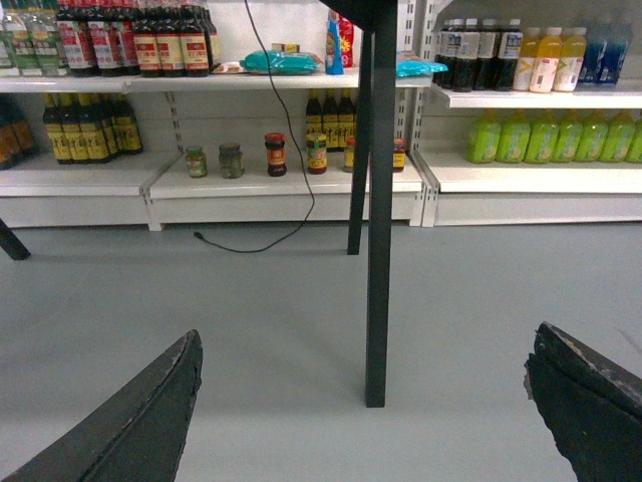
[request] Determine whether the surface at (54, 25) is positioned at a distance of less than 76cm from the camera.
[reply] no
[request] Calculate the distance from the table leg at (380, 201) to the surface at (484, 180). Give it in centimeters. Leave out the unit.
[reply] 81
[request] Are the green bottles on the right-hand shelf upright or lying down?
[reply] upright
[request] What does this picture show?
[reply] White store shelves stocked with bottles and jars stand beyond a grey floor, with black posts and dark gripper fingers in the foreground.
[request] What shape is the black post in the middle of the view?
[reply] long, straight and narrow
